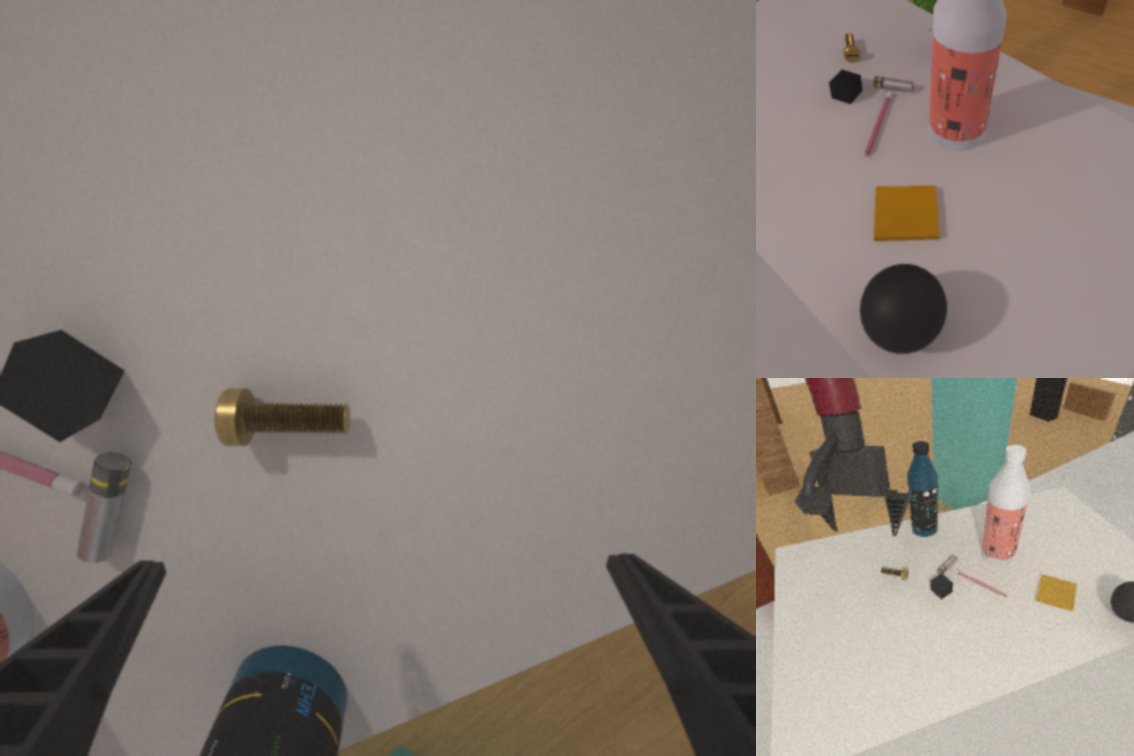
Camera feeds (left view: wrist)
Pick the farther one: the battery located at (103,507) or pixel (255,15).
The battery located at (103,507).

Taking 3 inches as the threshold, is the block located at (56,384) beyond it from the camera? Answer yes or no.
Yes.

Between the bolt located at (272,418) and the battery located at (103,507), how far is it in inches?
About 3.6 inches.

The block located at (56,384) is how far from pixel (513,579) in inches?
About 7.9 inches.

